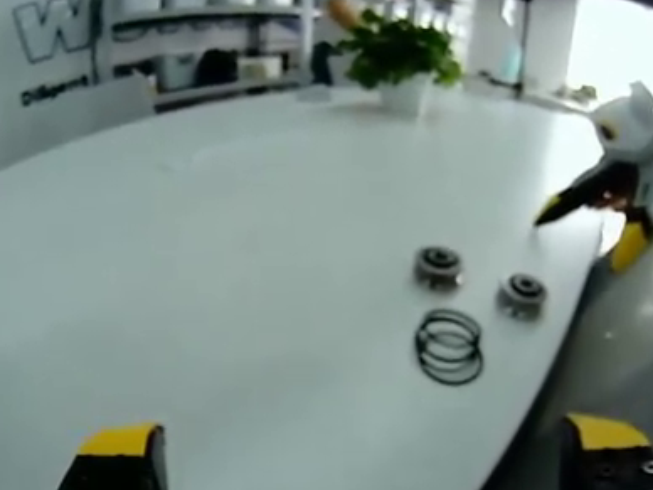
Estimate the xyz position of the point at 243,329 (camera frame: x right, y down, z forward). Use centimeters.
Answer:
(-5.9, 5.9, 24.3)

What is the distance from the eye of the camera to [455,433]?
6.68 inches

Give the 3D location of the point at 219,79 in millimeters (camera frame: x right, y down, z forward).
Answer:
(-741, -1122, 2187)

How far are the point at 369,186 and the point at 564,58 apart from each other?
4951 millimetres

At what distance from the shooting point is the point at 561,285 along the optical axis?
28.3 centimetres

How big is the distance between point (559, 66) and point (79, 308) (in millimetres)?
5287

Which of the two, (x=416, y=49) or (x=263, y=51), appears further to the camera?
(x=263, y=51)

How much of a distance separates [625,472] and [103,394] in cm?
26.0

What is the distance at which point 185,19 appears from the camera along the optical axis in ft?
6.468

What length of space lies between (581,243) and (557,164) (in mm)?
390

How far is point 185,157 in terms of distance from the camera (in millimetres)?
599

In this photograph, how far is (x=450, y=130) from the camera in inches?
31.78

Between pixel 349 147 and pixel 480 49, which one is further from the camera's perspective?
pixel 480 49

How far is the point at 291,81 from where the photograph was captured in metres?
2.570

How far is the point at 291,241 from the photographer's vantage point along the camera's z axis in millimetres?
344

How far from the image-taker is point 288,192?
44.6cm

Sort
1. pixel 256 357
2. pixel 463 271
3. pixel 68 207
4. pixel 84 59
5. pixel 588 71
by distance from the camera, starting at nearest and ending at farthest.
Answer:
pixel 256 357, pixel 463 271, pixel 68 207, pixel 84 59, pixel 588 71
